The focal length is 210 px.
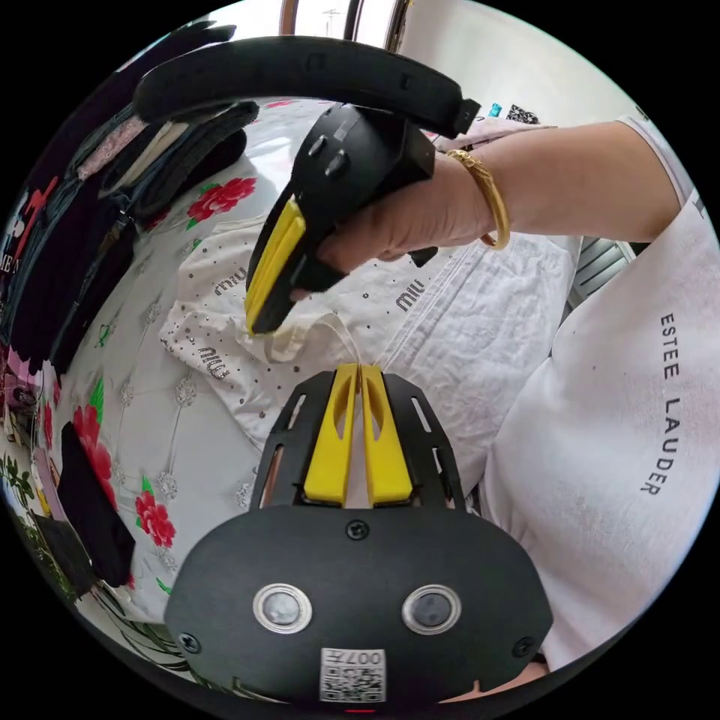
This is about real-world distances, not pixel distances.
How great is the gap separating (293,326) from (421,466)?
190mm

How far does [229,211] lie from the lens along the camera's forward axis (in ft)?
0.914

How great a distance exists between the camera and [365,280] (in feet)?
0.820

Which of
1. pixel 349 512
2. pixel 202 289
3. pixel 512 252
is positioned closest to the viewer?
pixel 349 512

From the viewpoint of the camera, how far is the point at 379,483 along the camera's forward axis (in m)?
0.063

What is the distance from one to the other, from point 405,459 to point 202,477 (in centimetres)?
24.6

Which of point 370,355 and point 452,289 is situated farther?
point 452,289

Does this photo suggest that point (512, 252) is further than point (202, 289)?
Yes

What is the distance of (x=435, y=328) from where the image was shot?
24.1cm

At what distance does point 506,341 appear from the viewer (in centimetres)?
24.3

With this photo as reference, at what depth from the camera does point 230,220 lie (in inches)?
10.69

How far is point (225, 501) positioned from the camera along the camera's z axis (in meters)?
0.175

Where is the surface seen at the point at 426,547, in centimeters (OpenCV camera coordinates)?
(1.6, 4.7, 4.2)

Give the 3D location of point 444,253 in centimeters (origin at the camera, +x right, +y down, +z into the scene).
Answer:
(12.0, -16.9, 27.8)

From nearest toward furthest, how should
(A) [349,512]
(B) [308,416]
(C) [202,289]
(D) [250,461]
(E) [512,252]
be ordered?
(A) [349,512] → (B) [308,416] → (D) [250,461] → (C) [202,289] → (E) [512,252]

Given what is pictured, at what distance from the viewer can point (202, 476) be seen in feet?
0.591

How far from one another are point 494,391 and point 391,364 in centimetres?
13.2

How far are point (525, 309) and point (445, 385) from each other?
0.649 ft

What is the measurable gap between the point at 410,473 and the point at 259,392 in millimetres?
180

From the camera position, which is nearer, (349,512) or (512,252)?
(349,512)

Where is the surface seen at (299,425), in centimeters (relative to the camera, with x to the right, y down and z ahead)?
(-2.6, 2.4, 8.1)

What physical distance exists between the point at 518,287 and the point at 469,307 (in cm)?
11.9

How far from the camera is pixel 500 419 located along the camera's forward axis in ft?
0.734
